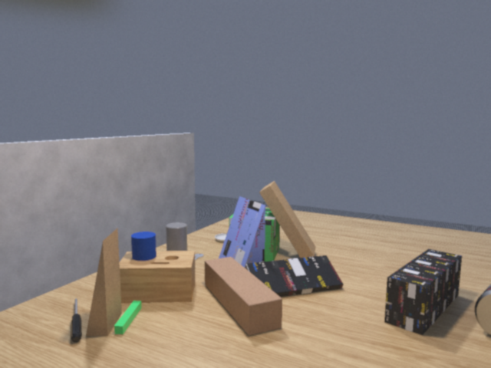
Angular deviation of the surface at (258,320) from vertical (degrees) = 0
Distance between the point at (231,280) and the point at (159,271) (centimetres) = 11.9
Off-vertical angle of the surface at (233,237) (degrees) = 21
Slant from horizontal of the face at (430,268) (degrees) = 0
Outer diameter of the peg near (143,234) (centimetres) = 4.2
